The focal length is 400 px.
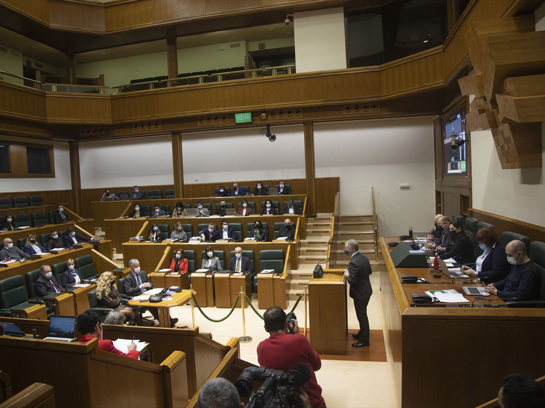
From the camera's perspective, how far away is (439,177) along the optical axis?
11032 millimetres

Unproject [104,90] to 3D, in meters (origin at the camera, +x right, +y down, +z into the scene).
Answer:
(-5.54, -3.76, 12.97)

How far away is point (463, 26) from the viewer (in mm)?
6543

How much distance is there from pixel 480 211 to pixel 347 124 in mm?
6733

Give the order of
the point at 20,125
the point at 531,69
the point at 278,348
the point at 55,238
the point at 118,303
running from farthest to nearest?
1. the point at 20,125
2. the point at 55,238
3. the point at 118,303
4. the point at 531,69
5. the point at 278,348

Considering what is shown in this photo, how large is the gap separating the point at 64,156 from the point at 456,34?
1320 centimetres

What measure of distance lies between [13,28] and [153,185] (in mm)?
6412

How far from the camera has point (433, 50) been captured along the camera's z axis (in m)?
8.64

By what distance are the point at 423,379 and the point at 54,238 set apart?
29.4 feet

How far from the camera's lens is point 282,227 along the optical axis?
943cm

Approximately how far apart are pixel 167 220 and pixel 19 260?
358 cm

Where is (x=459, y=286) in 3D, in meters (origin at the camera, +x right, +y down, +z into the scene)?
(1.83, 0.80, 3.94)

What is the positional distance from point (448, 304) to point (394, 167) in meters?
9.57

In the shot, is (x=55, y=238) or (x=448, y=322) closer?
(x=448, y=322)

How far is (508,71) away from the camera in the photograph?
13.7ft

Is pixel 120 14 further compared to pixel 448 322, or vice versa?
pixel 120 14

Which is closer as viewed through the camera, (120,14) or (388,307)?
(388,307)

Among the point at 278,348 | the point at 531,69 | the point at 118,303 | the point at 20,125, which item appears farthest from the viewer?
the point at 20,125

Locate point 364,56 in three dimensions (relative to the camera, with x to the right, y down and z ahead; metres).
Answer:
(3.20, -5.11, 13.89)

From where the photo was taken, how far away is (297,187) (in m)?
13.3

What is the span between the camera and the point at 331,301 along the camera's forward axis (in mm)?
5110

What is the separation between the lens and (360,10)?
13.2 m

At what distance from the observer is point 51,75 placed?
15.2 m
